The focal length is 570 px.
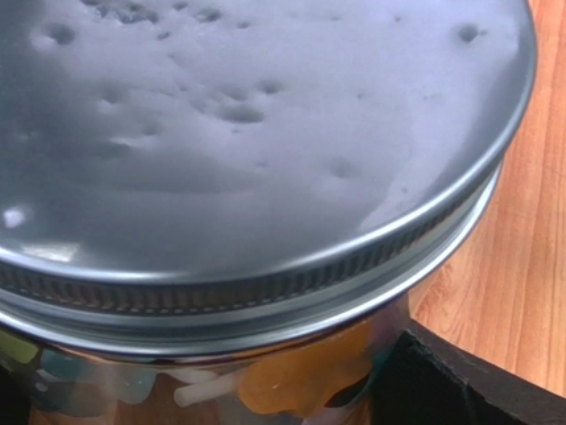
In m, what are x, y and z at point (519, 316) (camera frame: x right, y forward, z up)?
(0.063, 0.162, -0.028)

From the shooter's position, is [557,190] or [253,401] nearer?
[253,401]

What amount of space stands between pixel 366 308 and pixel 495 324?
11.5 cm

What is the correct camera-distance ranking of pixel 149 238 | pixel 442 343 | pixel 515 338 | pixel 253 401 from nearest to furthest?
pixel 149 238 → pixel 253 401 → pixel 442 343 → pixel 515 338

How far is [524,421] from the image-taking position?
0.256 ft

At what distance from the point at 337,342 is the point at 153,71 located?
0.037 metres

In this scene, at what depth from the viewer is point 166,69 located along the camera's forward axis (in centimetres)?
6.0

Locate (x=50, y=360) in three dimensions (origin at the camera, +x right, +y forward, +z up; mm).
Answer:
(-27, 63, -17)

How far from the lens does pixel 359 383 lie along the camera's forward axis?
3.58 inches

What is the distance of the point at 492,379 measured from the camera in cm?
9.8

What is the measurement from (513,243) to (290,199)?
14.3 centimetres

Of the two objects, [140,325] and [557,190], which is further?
[557,190]

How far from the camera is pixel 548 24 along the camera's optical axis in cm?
24.5

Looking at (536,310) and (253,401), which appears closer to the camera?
(253,401)

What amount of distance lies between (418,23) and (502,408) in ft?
0.179

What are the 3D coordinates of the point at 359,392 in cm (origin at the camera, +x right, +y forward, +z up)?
(1.3, 9.9, -3.1)

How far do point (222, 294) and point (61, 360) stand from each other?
2.6cm

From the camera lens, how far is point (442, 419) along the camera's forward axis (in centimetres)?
9.9

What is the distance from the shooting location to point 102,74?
0.195 feet

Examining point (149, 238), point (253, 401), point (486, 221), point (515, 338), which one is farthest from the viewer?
point (486, 221)

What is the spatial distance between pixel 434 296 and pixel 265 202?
12.3 centimetres

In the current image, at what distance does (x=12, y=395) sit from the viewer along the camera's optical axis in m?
0.111

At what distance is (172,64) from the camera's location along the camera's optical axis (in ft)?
0.200
